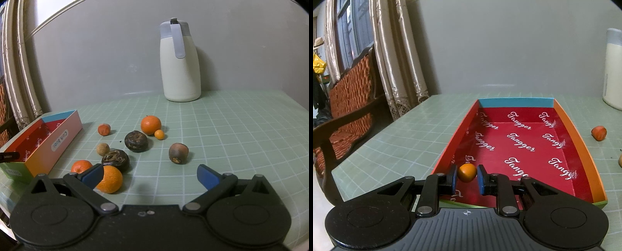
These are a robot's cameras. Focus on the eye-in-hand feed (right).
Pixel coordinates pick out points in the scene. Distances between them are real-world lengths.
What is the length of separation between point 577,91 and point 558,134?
1.178 feet

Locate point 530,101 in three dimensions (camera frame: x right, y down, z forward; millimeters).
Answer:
(130, -66, 270)

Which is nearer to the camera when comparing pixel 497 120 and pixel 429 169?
pixel 429 169

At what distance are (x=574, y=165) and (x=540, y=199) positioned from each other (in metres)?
0.133

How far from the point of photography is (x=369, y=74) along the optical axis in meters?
0.627

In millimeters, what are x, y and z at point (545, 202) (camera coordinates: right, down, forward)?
(40, 36, 61)

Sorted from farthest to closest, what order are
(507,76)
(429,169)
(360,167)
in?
1. (507,76)
2. (360,167)
3. (429,169)

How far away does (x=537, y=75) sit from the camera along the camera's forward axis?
467mm

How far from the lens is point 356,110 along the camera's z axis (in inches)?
20.71

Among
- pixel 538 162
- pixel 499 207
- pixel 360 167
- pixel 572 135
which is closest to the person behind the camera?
pixel 499 207

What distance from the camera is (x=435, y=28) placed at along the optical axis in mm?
522

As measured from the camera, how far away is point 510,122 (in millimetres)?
307

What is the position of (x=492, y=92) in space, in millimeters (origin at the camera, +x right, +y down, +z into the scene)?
(99, -160, 547)

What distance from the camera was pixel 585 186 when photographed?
0.108 metres

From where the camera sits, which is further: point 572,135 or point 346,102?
point 346,102

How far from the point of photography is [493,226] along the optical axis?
5.0cm

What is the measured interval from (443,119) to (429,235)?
35.2 centimetres

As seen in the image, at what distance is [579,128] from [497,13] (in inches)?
18.99

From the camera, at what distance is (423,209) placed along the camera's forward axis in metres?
0.060

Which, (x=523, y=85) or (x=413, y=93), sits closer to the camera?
(x=523, y=85)

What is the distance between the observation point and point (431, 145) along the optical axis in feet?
0.935

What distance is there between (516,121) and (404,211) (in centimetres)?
28.8

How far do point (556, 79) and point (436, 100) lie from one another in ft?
1.576
